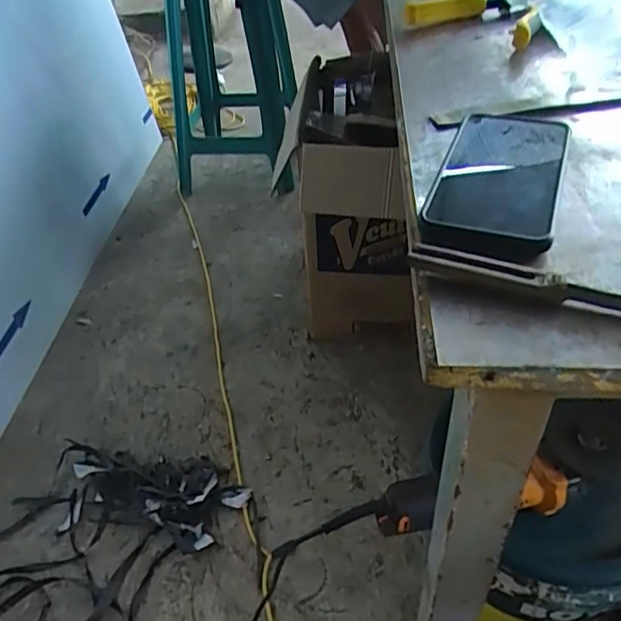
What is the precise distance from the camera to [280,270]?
152.8 centimetres

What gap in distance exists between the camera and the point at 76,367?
1303 mm

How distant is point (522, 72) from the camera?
0.630m

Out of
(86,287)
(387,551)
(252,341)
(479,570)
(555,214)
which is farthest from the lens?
(86,287)

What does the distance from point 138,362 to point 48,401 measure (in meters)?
0.200

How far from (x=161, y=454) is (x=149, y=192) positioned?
3.150 feet

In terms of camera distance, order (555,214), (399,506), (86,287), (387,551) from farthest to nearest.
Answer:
(86,287)
(387,551)
(399,506)
(555,214)

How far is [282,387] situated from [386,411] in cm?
22.4

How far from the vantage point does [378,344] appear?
1331mm

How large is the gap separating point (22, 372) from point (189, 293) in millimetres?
443

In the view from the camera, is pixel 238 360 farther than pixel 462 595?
Yes

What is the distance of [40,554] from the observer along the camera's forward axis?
102.6 cm

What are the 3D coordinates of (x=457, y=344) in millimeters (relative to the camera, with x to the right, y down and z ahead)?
(75, 17, 300)

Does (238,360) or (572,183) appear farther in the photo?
(238,360)

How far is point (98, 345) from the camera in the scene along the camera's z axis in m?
1.380

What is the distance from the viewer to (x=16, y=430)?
1208mm

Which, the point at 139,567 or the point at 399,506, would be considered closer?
the point at 399,506

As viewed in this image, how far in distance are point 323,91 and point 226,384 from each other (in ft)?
2.352

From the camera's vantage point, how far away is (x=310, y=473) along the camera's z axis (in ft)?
3.713

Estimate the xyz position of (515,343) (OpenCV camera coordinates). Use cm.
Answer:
(10.3, 1.7, 29.8)

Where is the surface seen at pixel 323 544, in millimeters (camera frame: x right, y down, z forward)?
(21, 401, 1012)

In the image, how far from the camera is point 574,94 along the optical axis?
21.34 inches

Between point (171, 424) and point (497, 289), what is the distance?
1005 millimetres
